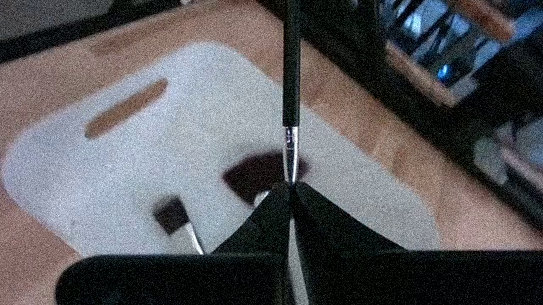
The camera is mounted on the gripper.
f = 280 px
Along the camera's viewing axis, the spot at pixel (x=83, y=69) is 8.6 inches out.
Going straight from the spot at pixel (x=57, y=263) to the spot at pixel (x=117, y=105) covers 4.5 inches.
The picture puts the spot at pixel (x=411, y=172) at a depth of 12.9 inches.
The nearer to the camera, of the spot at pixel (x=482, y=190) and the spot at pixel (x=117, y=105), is the spot at pixel (x=117, y=105).
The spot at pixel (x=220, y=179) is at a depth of 8.4 inches.
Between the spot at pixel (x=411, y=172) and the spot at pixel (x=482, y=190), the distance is 5.2 inches.
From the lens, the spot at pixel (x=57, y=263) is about 5.9 inches away.
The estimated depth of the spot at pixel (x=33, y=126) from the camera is 7.1 inches.
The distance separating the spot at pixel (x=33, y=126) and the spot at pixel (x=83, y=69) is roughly 2.4 inches.
